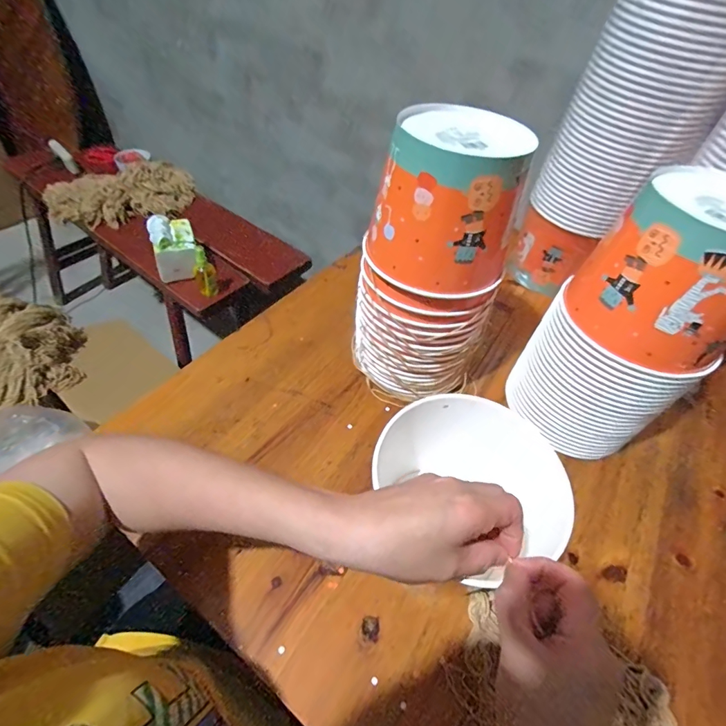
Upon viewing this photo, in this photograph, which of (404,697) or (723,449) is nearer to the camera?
(404,697)

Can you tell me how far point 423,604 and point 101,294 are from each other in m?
1.826

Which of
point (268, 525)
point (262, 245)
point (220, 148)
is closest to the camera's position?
point (268, 525)

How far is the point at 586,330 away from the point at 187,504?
0.398 m

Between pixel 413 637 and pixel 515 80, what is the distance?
907mm

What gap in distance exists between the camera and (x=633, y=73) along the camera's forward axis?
0.488 m

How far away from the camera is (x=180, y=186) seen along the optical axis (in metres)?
1.196

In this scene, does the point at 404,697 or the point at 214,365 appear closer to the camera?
the point at 404,697

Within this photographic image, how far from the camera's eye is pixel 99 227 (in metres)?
1.107

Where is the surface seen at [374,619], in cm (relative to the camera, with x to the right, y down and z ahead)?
(1.1, 24.4, 37.7)

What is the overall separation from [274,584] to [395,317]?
1.010 ft

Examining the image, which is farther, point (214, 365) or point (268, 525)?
point (214, 365)

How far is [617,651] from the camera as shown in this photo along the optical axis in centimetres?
37.1

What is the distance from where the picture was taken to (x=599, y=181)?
0.571m

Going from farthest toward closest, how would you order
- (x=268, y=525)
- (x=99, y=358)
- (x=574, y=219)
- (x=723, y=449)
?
(x=99, y=358), (x=574, y=219), (x=723, y=449), (x=268, y=525)

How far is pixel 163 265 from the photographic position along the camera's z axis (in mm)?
932

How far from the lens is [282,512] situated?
26.9 cm

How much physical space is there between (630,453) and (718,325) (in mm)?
229

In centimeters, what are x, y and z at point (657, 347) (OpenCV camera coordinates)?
(27.4, -1.4, 36.9)

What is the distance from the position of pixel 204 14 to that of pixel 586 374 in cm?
139.5

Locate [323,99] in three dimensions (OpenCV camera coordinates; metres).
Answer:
(-0.105, -0.709, 1.070)

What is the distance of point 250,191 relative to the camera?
143.2 centimetres

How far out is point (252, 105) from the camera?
1.182 metres
